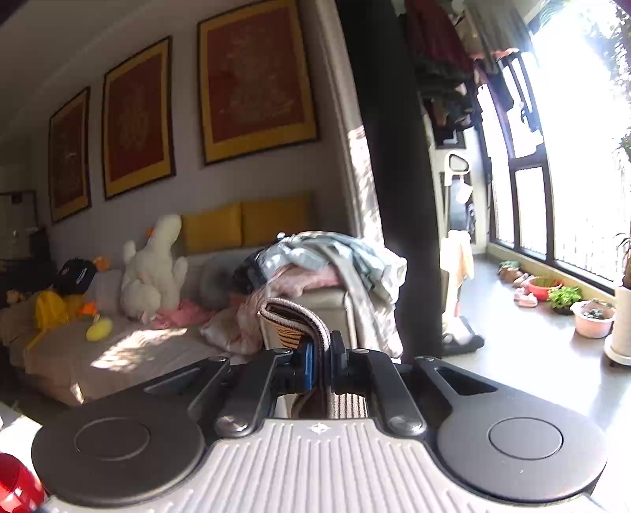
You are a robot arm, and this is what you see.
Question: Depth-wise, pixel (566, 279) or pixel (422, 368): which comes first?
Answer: Pixel (422, 368).

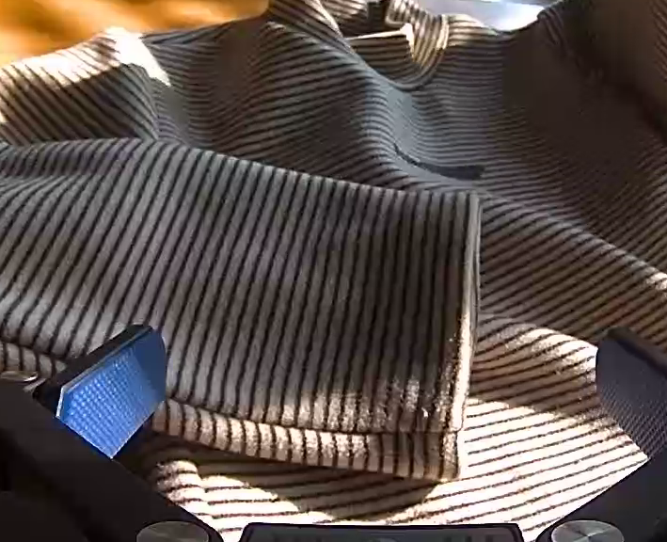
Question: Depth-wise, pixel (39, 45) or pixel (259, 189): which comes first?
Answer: Pixel (259, 189).

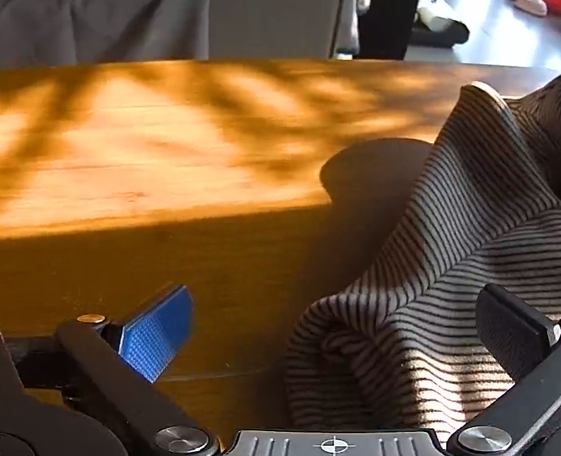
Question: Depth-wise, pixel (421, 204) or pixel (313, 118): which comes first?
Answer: Pixel (421, 204).

